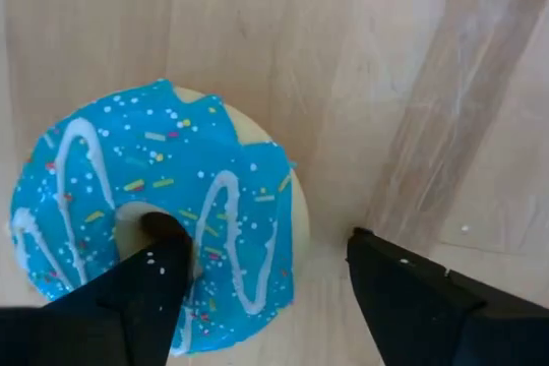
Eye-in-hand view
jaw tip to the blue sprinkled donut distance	4.6 centimeters.
